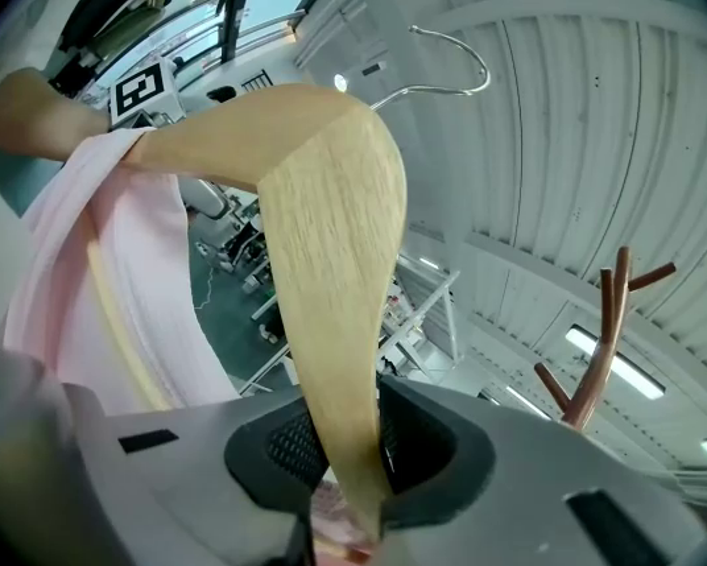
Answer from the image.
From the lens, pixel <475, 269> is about 239.0 cm away.
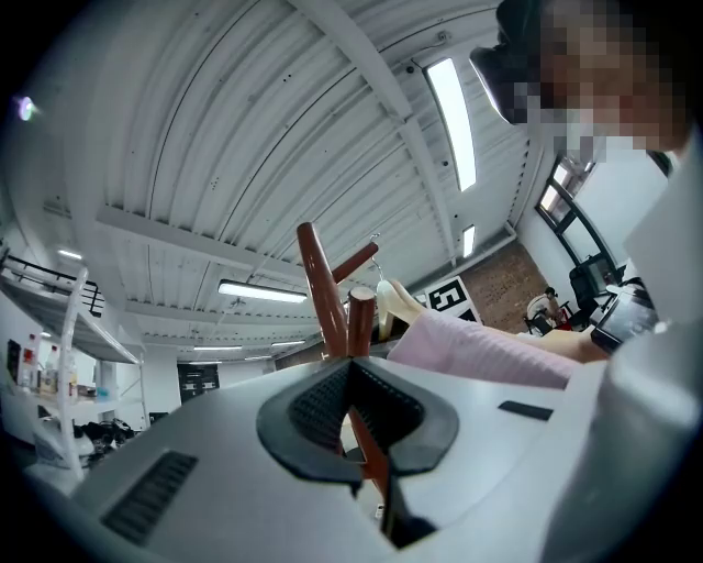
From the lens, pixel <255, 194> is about 119.9 cm away.
